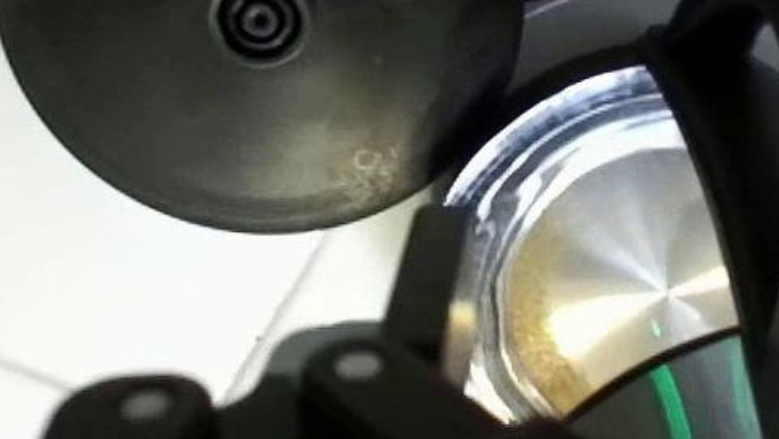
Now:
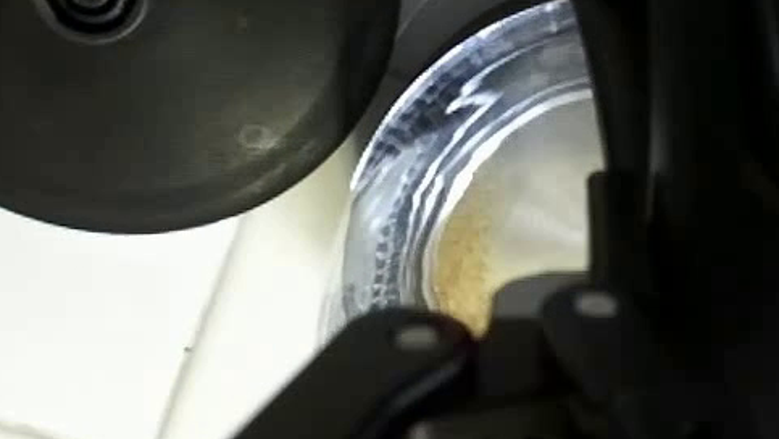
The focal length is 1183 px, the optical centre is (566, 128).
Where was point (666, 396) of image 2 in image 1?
on the gripper
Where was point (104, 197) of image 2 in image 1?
[225, 199]
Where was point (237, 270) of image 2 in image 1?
[315, 275]
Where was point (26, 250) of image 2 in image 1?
[134, 237]
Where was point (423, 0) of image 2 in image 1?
[527, 58]
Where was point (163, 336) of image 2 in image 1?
[239, 325]
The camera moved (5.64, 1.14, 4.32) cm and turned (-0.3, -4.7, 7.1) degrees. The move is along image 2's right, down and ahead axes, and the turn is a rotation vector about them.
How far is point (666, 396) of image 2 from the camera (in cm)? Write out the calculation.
In image 1: it moves with the camera, so can't triangulate
Estimated depth: about 10.3 cm
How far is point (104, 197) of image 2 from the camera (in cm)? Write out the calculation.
In image 1: (225, 199)
Lens distortion: small
Without the rotation = (225, 199) rotated by (0.3, 4.7, -7.1) degrees = (338, 226)
Disparity in x = 338 - 104 = 234 px
Pixels from centre = 338 - 566 = -228 px
Depth = (focal length * move right - pixels from centre * move ahead) / disparity = (1183 * 5.64 - (-228) * 4.32) / 234 = (6672.12 - (-984.96)) / 234 = 7657.08 / 234 = 32.7 cm
